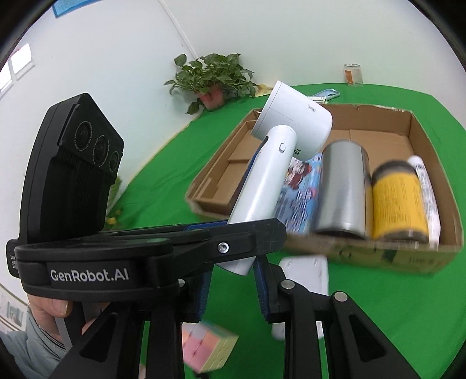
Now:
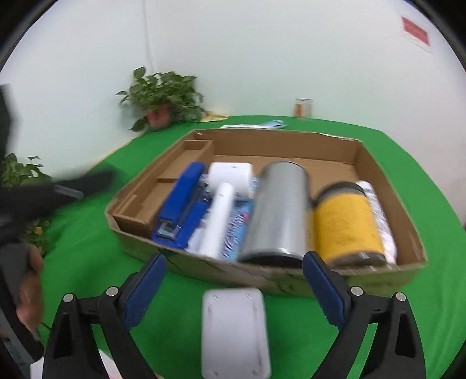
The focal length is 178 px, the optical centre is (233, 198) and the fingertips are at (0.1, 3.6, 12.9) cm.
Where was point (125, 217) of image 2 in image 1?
[205, 199]
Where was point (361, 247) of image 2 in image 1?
[408, 225]
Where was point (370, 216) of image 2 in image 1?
[418, 195]
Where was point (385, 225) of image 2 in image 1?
[432, 203]
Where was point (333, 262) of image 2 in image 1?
[386, 236]
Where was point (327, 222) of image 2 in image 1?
[382, 199]
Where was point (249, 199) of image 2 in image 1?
[315, 175]
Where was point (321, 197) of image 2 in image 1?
[377, 174]
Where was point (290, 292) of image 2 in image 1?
[348, 260]
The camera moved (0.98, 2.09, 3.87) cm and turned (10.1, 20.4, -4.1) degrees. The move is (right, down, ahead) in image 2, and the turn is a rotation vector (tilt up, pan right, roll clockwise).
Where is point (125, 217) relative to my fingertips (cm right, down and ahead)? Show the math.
Same point in image 1: (205, 199)
Lens distortion: too large to triangulate
Depth by eye ≈ 25.2 cm
Right of the camera ≈ -17.6 cm
Down from the camera ≈ 3.1 cm
From the fingertips = (right, down, depth) − fingertips = (-17.6, 3.1, 25.2) − (0.1, 3.6, 12.9) = (-17.7, -0.5, 12.3) cm
Between the fingers? no
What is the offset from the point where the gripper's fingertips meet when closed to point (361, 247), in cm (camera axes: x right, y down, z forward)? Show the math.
Same point in image 1: (408, 225)
Lens distortion: too large to triangulate
Depth by eye ≈ 14.3 cm
Right of the camera ≈ 13.1 cm
Down from the camera ≈ 5.1 cm
From the fingertips = (right, down, depth) − fingertips = (13.1, 5.1, 14.3) − (0.1, 3.6, 12.9) = (13.0, 1.5, 1.4) cm
Between the fingers? no
